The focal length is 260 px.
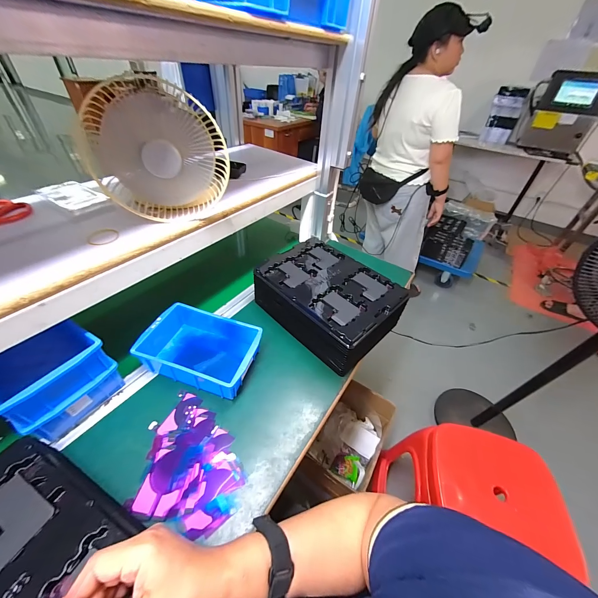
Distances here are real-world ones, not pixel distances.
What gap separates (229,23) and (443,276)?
1.888 meters

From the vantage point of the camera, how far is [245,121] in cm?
223.2

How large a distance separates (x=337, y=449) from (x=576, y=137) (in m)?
2.705

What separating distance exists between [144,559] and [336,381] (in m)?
0.357

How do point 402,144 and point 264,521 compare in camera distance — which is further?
point 402,144

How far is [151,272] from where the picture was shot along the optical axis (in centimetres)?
42.4

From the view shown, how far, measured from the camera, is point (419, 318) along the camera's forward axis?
1.901m

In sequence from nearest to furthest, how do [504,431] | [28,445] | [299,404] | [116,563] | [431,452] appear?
[116,563], [28,445], [299,404], [431,452], [504,431]

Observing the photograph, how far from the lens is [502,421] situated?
44.56 inches

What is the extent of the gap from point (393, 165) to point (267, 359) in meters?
1.174

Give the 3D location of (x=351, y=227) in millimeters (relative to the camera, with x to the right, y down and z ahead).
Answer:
(340, -462, 1665)

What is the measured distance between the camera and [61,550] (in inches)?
10.49

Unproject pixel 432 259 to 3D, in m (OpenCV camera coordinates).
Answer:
(0.940, -0.279, 1.829)

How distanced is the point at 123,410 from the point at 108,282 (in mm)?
219

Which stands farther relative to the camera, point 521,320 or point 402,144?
point 521,320

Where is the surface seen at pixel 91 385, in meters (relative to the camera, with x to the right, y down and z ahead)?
(-0.321, 0.134, 0.401)

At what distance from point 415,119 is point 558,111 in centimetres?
167.4

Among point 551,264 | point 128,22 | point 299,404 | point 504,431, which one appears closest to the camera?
point 128,22

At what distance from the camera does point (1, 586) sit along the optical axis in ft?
0.811

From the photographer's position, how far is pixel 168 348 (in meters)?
0.521

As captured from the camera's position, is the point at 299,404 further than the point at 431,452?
No

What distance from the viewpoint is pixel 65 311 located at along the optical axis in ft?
1.114

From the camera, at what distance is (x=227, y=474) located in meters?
0.379
